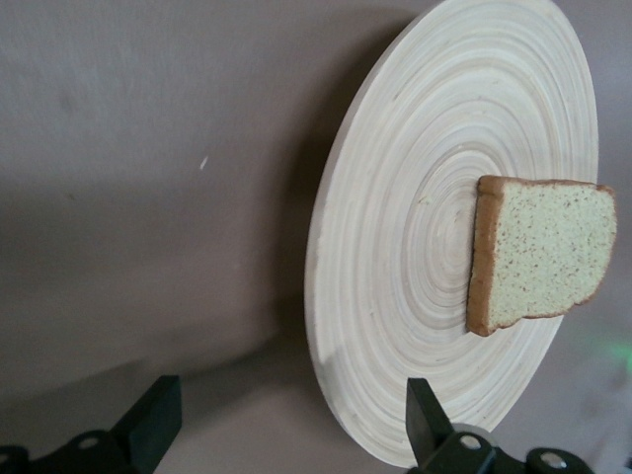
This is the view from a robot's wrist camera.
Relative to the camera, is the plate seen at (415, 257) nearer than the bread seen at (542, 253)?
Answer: Yes.
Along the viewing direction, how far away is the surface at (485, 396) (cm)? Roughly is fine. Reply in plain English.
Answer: Relative to the camera, the surface at (485, 396) sits at a depth of 31 centimeters.
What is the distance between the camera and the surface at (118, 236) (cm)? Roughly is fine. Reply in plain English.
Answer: Measured from the camera, the surface at (118, 236) is 15 centimeters away.
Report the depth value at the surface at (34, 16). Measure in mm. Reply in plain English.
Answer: The range from the camera to the surface at (34, 16) is 125 millimeters.
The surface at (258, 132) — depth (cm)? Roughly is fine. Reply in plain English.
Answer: Looking through the camera, the surface at (258, 132) is about 18 centimeters away.
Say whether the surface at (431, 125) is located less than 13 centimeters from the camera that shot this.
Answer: No.
